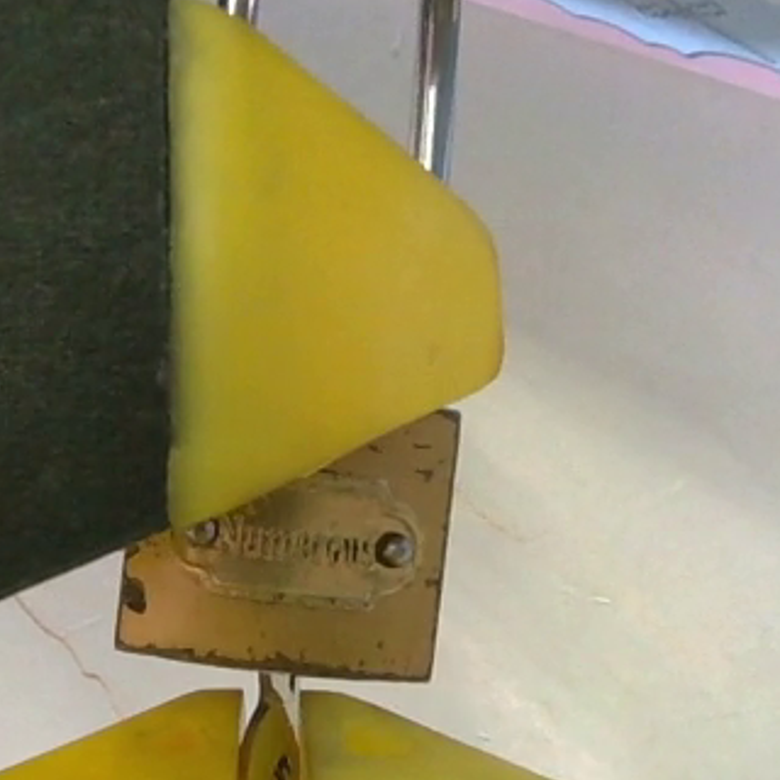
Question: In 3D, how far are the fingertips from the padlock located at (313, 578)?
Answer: 0.8 in

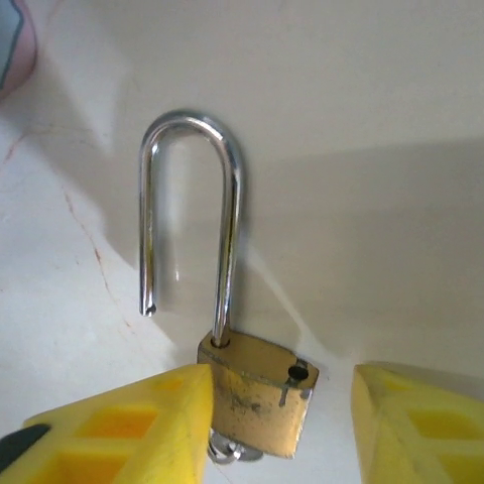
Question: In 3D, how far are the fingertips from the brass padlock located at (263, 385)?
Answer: 0.2 in

